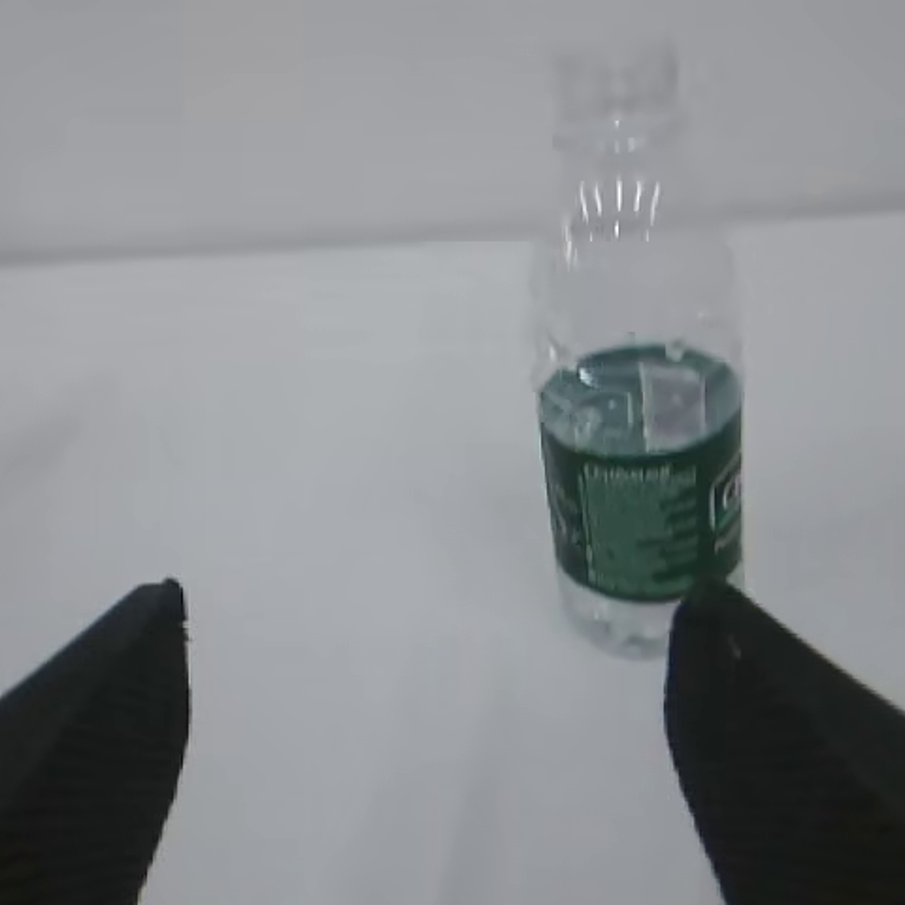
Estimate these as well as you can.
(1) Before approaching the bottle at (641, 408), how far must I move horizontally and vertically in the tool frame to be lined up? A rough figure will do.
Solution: 0.06 m right, 0.03 m down
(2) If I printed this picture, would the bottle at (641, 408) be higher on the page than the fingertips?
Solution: yes
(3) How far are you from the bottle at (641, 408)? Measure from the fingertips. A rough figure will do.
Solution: approximately 0.15 m
